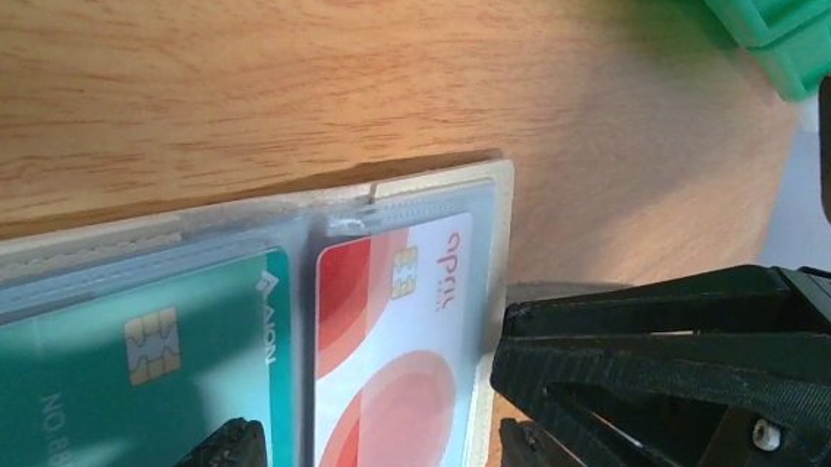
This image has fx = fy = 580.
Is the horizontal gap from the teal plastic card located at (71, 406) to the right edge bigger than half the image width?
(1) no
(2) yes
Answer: (2)
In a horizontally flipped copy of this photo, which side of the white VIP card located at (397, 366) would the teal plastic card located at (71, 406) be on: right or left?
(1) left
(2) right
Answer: (2)
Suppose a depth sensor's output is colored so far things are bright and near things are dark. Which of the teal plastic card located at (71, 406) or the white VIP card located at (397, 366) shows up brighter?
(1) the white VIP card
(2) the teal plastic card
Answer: (1)
